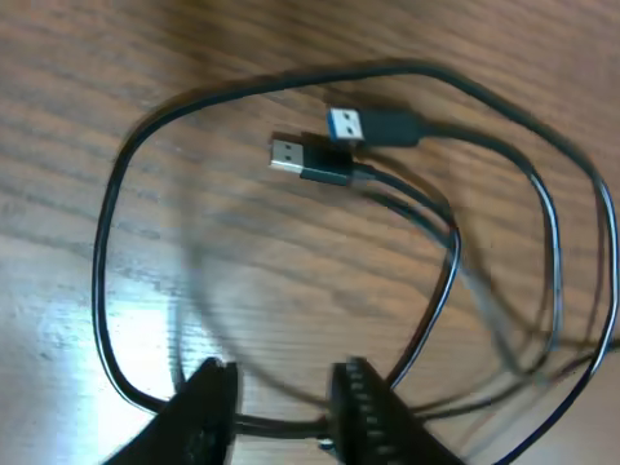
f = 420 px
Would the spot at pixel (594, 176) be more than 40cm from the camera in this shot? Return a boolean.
false

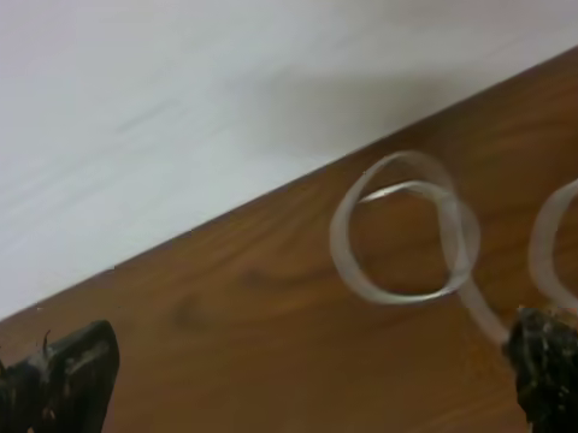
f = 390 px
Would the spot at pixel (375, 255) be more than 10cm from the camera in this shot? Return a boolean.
true

